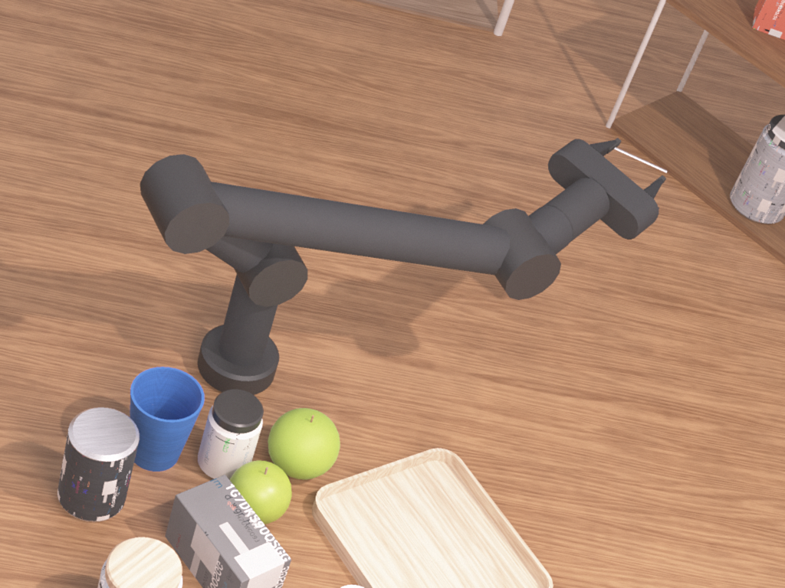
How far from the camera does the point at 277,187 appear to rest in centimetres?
221.3

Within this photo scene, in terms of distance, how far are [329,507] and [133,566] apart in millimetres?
306

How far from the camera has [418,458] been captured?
1891 mm

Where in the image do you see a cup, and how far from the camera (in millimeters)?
[164,403], 1809 millimeters

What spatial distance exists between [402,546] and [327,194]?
60.6 cm

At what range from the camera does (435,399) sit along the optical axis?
6.540ft

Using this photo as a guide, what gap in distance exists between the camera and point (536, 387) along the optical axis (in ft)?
6.74

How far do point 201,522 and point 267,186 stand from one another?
2.176 feet

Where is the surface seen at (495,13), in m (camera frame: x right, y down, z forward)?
(0.172, -0.469, 2.675)

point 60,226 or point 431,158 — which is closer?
point 60,226

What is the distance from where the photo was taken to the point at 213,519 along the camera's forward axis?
1.68 metres

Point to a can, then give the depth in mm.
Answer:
(97,464), 1658 mm

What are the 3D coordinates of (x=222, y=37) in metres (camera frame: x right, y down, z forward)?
(-0.258, -0.390, 2.436)

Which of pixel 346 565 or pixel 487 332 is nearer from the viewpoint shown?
pixel 346 565

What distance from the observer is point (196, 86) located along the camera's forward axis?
7.648 ft

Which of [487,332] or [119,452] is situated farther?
[487,332]

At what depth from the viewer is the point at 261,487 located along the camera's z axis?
1740mm

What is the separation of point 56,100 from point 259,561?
0.86m

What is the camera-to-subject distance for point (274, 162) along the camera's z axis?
225.1 cm
